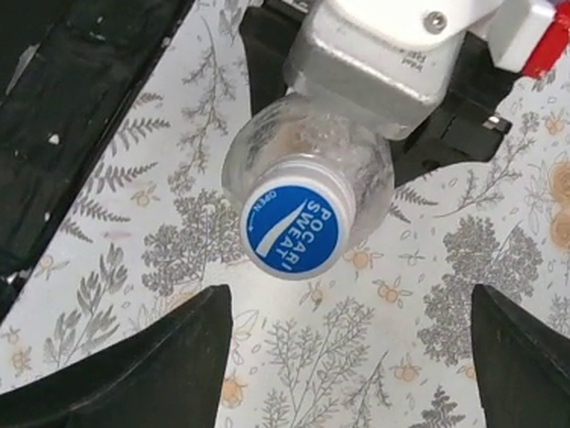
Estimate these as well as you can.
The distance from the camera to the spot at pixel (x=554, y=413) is 0.08 m.
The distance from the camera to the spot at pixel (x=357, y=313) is 0.44 m.
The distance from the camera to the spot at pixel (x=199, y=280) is 0.42 m.
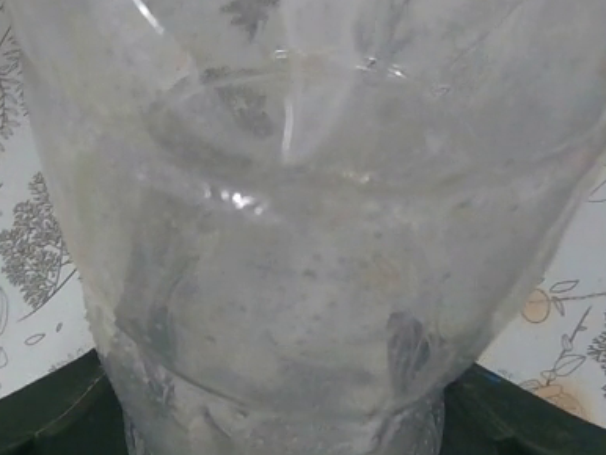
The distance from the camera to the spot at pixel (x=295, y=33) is 0.26 m.
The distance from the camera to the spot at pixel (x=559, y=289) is 0.23 m.
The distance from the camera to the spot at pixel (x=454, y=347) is 0.23 m.
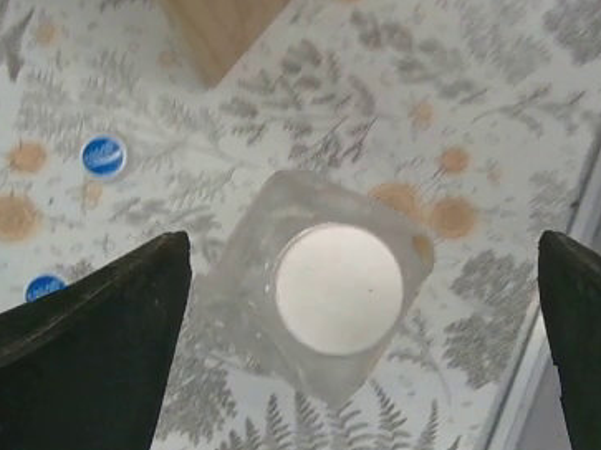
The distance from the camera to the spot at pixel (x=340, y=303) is 0.19 m.
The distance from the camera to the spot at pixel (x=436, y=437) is 0.43 m.
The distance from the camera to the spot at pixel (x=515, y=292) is 0.43 m.
